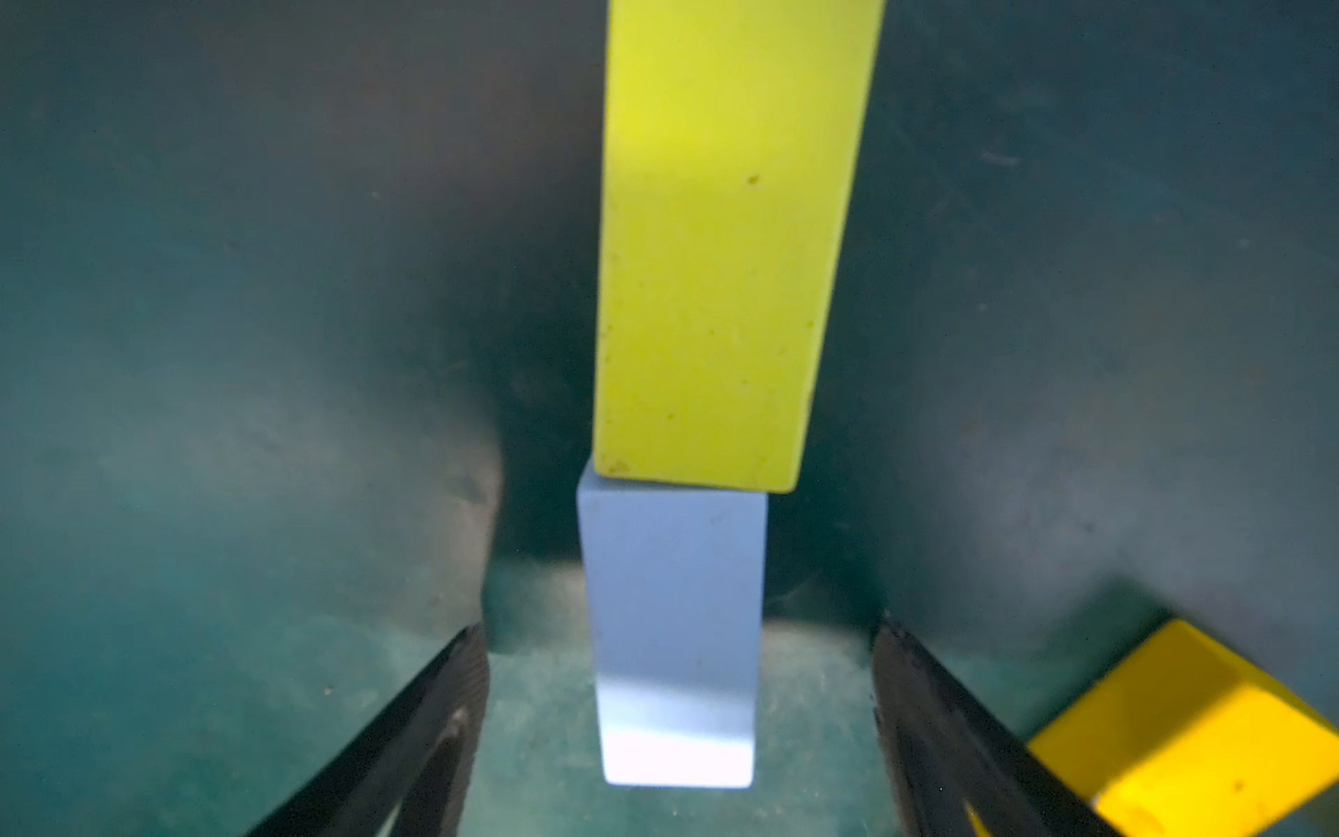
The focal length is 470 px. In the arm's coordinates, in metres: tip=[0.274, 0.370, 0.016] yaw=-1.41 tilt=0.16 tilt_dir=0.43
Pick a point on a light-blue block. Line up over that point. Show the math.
Light-blue block: at (674, 636)
Going straight down, the gripper lands at: (670, 669)
Gap right in the picture ≈ 0.001 m
Gap up in the picture ≈ 0.019 m
Picture right, in the arm's axes = (cos(yaw), sin(yaw)) = (cos(-1.41), sin(-1.41)) = (0.160, -0.987)
Picture up, in the arm's axes = (-sin(yaw), cos(yaw)) = (0.987, 0.160)
Move = gap right * picture right + gap up * picture up = 0.001 * (0.160, -0.987) + 0.019 * (0.987, 0.160) = (0.019, 0.002) m
Target = tip + move = (0.274, 0.370) + (0.019, 0.002) = (0.293, 0.372) m
Length of the move = sqrt(0.019^2 + 0.002^2) = 0.019 m
Lined up before moving (within 0.02 m)? 0.019 < 0.02, so yes
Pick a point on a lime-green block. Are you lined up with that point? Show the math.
Lime-green block: at (716, 252)
Going straight down, the gripper lands at: (670, 669)
Gap right in the picture ≈ 0.006 m
Gap up in the picture ≈ 0.076 m
Picture right, in the arm's axes = (cos(yaw), sin(yaw)) = (cos(-1.41), sin(-1.41)) = (0.160, -0.987)
Picture up, in the arm's axes = (-sin(yaw), cos(yaw)) = (0.987, 0.160)
Move = gap right * picture right + gap up * picture up = 0.006 * (0.160, -0.987) + 0.076 * (0.987, 0.160) = (0.076, 0.006) m
Target = tip + move = (0.274, 0.370) + (0.076, 0.006) = (0.350, 0.376) m
Length of the move = sqrt(0.076^2 + 0.006^2) = 0.076 m
Lined up (within 0.02 m)? 0.076 >= 0.02, so no
